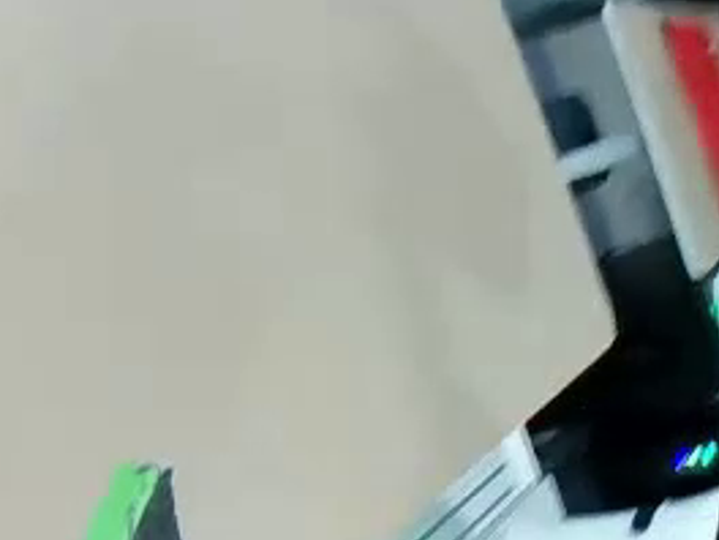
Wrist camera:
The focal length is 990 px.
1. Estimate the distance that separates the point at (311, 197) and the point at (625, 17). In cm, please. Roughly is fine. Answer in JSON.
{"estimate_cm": 139}
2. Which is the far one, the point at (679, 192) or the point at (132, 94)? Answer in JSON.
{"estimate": "point at (679, 192)"}
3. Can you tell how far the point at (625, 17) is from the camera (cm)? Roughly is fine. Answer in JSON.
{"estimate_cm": 194}
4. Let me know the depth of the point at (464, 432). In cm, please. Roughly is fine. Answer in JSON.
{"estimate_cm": 85}
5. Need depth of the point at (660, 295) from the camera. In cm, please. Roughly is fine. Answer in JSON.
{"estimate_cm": 199}
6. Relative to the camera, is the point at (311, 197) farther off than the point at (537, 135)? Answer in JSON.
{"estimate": false}
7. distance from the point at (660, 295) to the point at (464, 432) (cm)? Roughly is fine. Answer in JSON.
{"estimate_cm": 126}
